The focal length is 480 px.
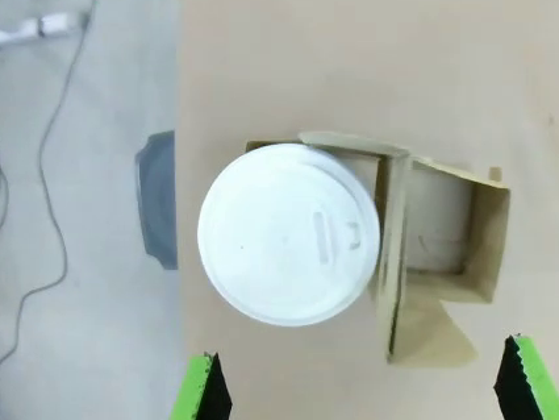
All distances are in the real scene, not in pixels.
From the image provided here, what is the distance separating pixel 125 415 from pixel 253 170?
4.697 feet

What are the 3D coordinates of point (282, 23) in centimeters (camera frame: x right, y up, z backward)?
(0.0, 15.8, -38.6)

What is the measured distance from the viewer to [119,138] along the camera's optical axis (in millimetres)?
1333

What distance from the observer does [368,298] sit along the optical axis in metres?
0.391

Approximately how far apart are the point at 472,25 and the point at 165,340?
4.032 feet

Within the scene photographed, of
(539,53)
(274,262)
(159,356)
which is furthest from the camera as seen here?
(159,356)

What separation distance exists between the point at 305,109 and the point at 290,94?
19 mm

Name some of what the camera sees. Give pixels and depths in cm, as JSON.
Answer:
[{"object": "free carrier", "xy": [488, 240], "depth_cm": 32.3}]

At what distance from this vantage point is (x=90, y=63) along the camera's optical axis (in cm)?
133.7

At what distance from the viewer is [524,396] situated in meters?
0.103

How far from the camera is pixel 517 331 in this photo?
375 millimetres

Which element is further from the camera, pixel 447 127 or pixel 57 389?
pixel 57 389

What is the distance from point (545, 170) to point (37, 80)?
1473mm

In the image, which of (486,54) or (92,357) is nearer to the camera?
(486,54)

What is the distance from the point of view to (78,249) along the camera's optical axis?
1.373 m

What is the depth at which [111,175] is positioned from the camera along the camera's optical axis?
1343 mm

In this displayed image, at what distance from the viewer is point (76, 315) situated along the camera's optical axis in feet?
4.555

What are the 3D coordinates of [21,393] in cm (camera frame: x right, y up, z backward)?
(-93.8, -62.6, -144.9)
